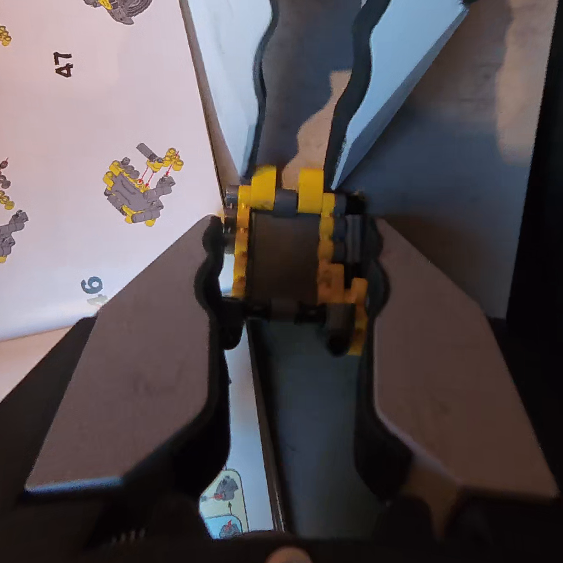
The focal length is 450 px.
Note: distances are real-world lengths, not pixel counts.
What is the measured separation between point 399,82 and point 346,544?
11.0cm

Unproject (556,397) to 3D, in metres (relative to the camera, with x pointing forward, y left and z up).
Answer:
(0.075, -0.047, -0.019)

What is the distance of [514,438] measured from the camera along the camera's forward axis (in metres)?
0.069

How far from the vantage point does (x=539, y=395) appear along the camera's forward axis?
7.5 centimetres

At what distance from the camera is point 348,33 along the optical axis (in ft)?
0.524

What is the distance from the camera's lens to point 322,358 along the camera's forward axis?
0.152 meters

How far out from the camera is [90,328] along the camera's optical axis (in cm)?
9.1

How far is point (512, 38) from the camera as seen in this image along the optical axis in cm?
15.0

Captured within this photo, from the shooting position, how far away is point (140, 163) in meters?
0.156

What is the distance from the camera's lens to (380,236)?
119 mm

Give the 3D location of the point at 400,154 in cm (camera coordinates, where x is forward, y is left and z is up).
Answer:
(15.3, -4.2, 4.5)

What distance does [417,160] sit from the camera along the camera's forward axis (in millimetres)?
152

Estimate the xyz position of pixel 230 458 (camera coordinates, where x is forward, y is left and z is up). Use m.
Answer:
(0.141, 0.015, -0.054)
